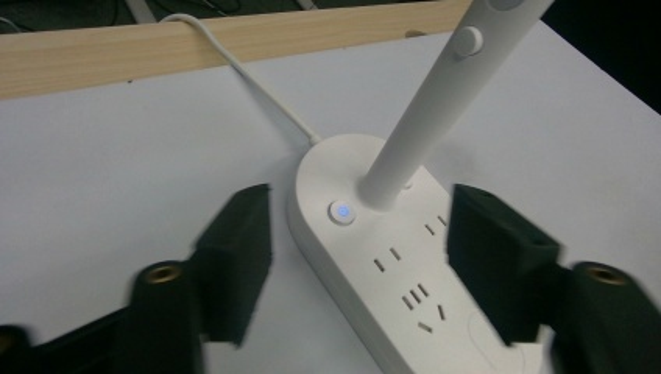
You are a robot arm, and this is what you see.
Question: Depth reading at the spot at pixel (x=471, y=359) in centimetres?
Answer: 17.0 centimetres

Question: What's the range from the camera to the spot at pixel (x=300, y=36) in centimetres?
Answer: 37.0 centimetres

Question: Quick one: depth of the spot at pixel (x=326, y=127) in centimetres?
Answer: 27.6 centimetres

